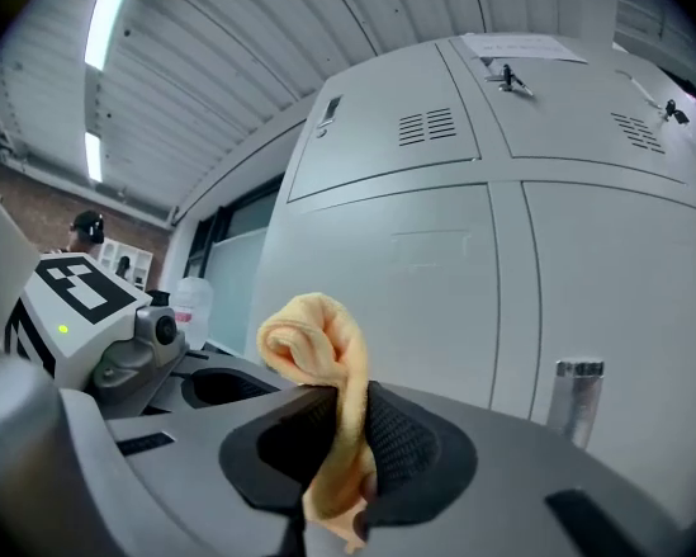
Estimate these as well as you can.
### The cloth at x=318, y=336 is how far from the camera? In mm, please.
93

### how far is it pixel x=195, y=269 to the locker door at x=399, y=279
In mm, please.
3684

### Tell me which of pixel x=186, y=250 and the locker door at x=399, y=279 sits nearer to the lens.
locker door at x=399, y=279

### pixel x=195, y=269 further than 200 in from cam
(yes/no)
no

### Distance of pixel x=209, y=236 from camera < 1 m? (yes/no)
no

